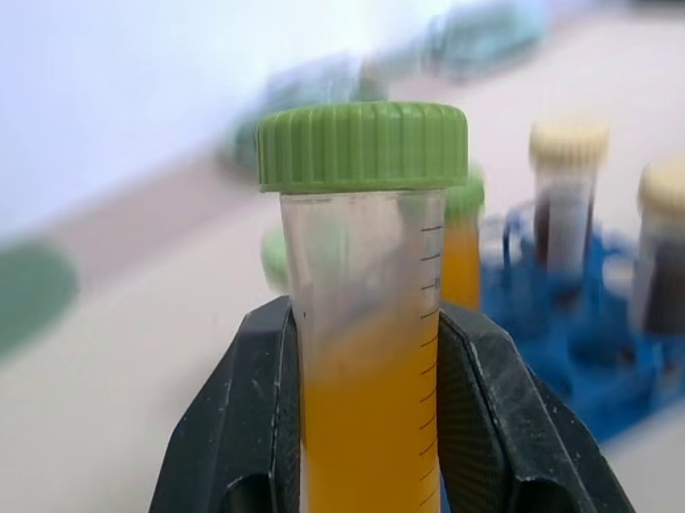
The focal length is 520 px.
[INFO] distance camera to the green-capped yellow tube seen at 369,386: 80 mm
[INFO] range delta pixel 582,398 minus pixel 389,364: 136 mm
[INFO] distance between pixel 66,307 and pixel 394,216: 418 mm
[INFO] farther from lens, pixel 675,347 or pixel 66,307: pixel 66,307
